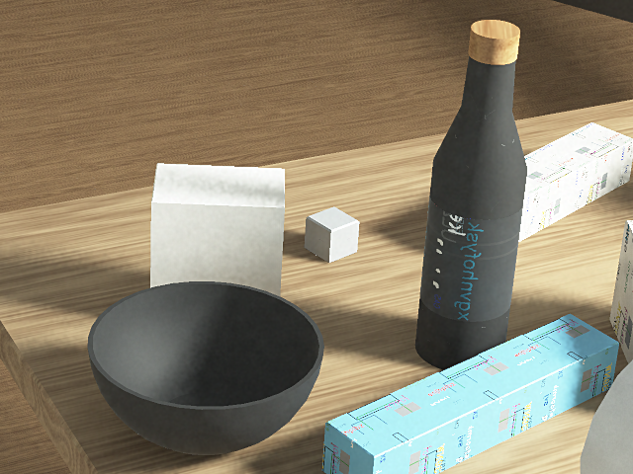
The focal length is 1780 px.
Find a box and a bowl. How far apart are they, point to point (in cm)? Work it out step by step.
Box: at (218, 225), depth ≈ 115.7 cm
Bowl: at (205, 363), depth ≈ 113.5 cm
Offset across the image ≈ 8.9 cm
Depth offset = 115.7 - 113.5 = 2.2 cm
Total distance = √(offset across the image² + depth offset²) = √(8.9² + 2.2²) = 9.2 cm
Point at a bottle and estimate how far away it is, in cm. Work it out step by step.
Location: (474, 209)
Edge pixels: (458, 362), (496, 19)
Size in the image = √((496 - 458)² + (362 - 19)²) = 345 px
Real size ≈ 22.8 cm
Depth = focal length · real size / size in the image = 1780 · 22.8 / 345 = 117.6 cm
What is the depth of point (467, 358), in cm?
116.0
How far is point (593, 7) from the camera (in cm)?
411.8
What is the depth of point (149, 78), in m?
3.665
